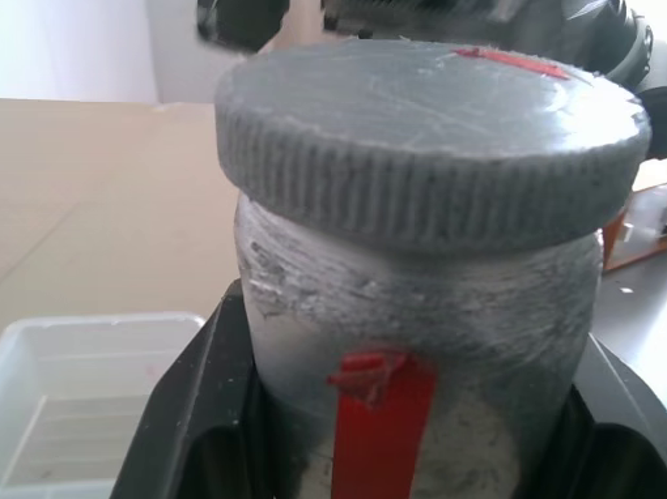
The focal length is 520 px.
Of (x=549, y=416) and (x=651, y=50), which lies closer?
(x=549, y=416)

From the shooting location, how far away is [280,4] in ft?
0.432

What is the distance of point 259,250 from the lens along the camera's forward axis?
5.8 cm

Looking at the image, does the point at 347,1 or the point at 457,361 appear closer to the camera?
the point at 457,361

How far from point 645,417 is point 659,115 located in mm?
306

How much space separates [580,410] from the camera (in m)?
0.063

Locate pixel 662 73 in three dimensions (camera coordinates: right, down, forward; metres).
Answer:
(0.187, -0.100, 0.291)

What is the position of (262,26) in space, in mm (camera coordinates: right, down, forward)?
(-18, -56, 129)

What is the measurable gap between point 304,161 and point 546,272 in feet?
0.093

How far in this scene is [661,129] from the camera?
1.024 ft

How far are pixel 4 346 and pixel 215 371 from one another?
230 millimetres

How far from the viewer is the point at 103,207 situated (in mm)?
449

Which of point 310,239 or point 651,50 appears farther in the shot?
point 651,50

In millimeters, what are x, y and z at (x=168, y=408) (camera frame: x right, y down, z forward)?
(-20, 19, 61)

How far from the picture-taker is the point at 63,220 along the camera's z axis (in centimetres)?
42.7

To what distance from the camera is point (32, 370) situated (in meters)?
0.259

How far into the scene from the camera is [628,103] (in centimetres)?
6.2

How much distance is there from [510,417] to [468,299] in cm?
1.6

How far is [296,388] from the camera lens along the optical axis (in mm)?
60

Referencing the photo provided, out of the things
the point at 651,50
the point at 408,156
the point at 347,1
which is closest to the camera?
the point at 408,156

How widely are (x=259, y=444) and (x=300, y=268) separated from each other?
0.024 m

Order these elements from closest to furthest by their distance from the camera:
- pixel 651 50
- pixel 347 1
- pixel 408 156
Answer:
pixel 408 156
pixel 347 1
pixel 651 50
